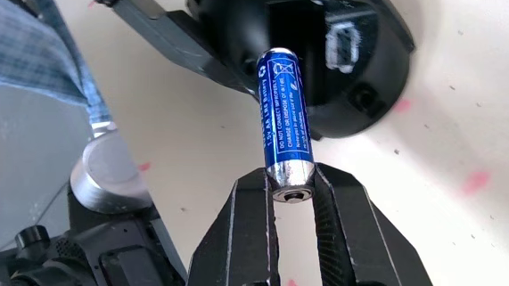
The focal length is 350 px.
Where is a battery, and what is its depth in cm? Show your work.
Location: (284, 114)
Endpoints: (262, 128), (307, 122)
Span in the image = √((307 − 262)² + (128 − 122)²) = 45 px
Physical span ≈ 1.3 cm
Depth = focal length × physical span / span in the image = 350 × 1.3 / 45 = 10.1 cm
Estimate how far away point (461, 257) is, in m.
0.120
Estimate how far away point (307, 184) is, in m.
0.093
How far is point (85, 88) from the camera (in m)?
0.742
